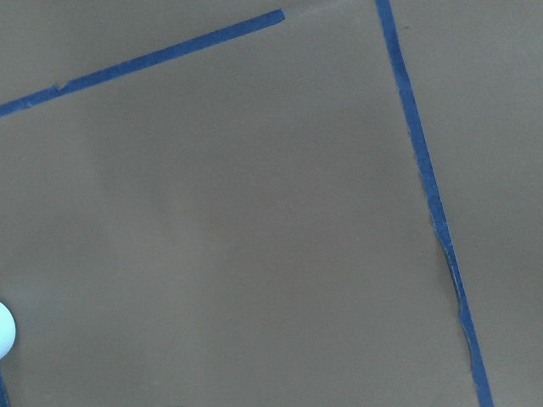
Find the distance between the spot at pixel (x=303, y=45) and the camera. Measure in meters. 0.30 meters
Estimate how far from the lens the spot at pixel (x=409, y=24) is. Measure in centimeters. 29 centimeters
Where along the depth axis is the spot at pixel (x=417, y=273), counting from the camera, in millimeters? 298 millimeters
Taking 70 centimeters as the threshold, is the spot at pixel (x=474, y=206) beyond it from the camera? No
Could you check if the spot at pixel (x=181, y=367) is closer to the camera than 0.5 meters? Yes
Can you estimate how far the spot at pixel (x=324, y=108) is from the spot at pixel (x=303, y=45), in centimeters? 5 centimeters
